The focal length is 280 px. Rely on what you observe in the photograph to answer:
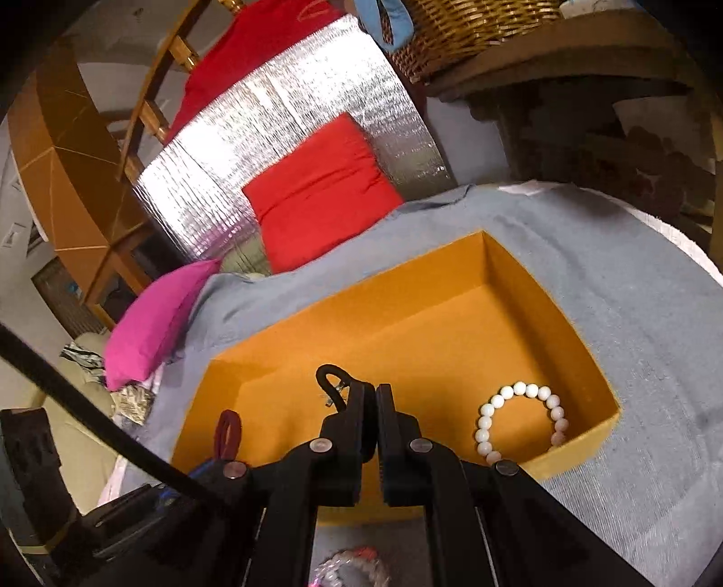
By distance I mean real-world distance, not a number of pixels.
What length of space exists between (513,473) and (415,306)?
0.747ft

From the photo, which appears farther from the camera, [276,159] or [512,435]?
[276,159]

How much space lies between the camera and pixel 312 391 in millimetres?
284

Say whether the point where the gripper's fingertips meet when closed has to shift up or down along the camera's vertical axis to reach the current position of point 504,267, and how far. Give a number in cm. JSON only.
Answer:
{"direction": "up", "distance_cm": 8.1}

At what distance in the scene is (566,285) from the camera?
0.205m

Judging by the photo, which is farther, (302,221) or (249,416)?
(302,221)

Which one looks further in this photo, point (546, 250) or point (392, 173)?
point (392, 173)

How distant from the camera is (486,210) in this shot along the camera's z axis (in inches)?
14.56

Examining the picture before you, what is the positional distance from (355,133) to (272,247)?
0.412 meters

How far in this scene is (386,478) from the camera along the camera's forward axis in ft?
0.231

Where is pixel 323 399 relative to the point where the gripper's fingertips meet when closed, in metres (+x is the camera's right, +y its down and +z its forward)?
(-0.044, 0.045, 0.138)

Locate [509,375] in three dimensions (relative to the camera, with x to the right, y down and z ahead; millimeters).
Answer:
(107, 43, 185)

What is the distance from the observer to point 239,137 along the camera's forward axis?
0.682 m

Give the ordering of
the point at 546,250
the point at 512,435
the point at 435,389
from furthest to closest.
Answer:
1. the point at 546,250
2. the point at 435,389
3. the point at 512,435

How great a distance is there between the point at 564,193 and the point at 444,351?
32.3 cm

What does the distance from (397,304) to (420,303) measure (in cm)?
2.4

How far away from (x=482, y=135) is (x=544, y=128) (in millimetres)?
228

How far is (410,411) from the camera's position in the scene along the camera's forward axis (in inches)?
8.26

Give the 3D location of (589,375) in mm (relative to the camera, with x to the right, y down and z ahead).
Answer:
(117, 30, 109)

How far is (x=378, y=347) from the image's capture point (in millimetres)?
282

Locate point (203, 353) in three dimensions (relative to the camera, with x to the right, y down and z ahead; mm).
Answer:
(-353, 77, 525)

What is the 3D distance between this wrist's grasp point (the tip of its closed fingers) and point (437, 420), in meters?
0.089

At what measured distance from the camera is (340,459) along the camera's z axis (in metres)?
0.078

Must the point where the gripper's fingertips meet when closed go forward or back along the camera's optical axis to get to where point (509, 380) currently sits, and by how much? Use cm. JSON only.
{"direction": "forward", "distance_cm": 5.3}

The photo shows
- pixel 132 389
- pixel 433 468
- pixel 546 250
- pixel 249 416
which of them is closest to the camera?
pixel 433 468

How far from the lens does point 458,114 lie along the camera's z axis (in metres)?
0.672

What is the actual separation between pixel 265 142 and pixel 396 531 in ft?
3.139
